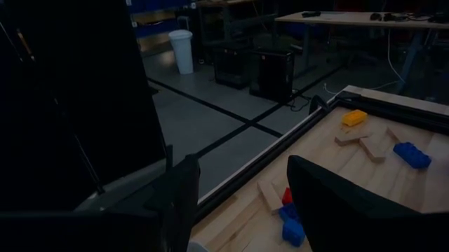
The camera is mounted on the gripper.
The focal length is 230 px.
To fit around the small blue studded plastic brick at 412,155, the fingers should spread 1.6 in.
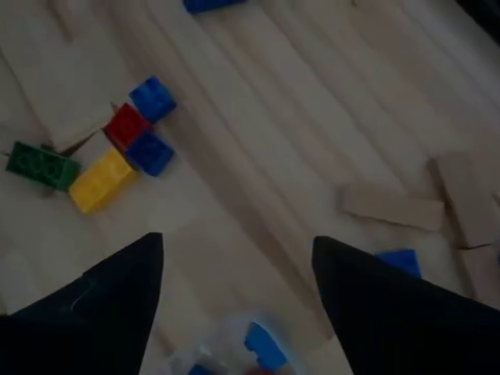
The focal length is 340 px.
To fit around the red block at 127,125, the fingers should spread 1.5 in.
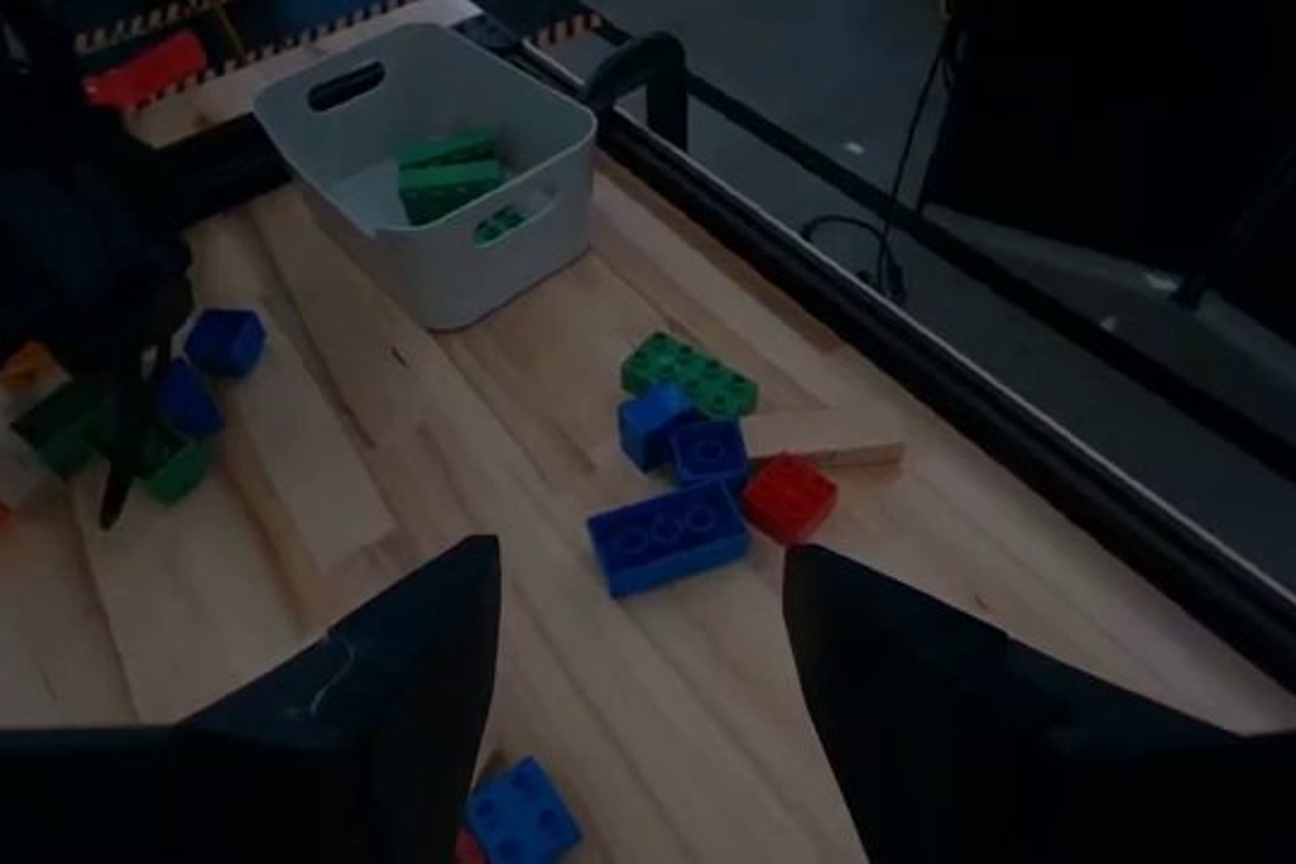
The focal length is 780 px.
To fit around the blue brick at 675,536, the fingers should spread 1.4 in.
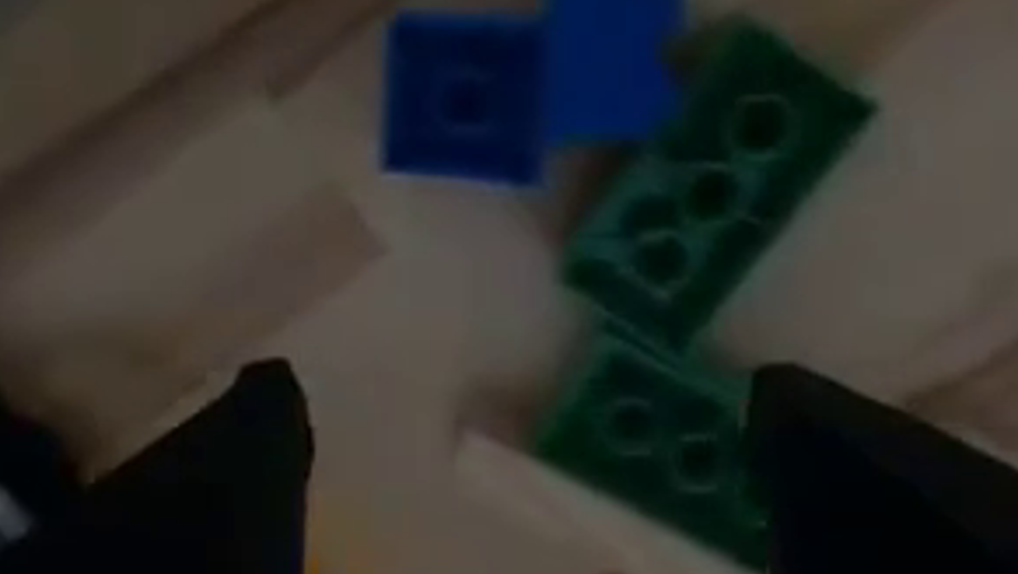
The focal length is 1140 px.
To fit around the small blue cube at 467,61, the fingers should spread 1.2 in.
